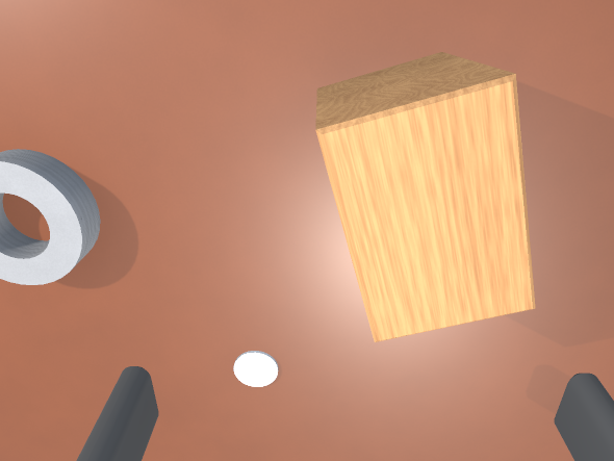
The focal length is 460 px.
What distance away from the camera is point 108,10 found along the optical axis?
0.18m

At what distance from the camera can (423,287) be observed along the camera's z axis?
5.56 inches

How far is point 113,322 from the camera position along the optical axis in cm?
24.9

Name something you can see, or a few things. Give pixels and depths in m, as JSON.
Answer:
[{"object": "block", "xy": [430, 191], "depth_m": 0.128}, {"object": "coin", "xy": [255, 368], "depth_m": 0.258}]

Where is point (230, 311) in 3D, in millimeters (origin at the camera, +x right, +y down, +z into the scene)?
(-41, 43, 244)

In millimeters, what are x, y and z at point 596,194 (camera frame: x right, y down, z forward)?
(133, -17, 212)

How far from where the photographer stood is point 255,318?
24.6cm

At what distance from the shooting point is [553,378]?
258mm

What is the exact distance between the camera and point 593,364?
0.25 meters

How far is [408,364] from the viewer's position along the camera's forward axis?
0.841ft

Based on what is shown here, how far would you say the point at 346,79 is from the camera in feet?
0.64

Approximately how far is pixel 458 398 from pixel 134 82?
0.778 ft

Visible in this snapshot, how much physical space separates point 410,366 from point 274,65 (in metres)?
0.17
